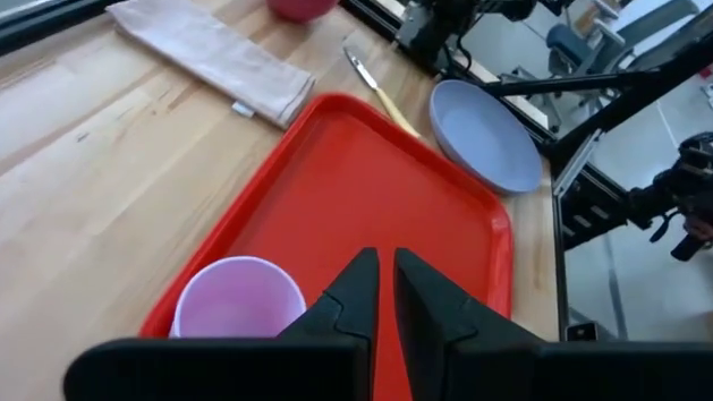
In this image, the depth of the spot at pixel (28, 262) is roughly 27.6cm.
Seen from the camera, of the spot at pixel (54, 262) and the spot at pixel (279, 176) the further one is the spot at pixel (279, 176).
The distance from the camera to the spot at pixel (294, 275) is 37.3cm.
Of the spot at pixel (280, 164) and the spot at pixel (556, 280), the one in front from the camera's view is the spot at pixel (280, 164).
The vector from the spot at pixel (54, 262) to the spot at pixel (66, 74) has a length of 20.4cm.
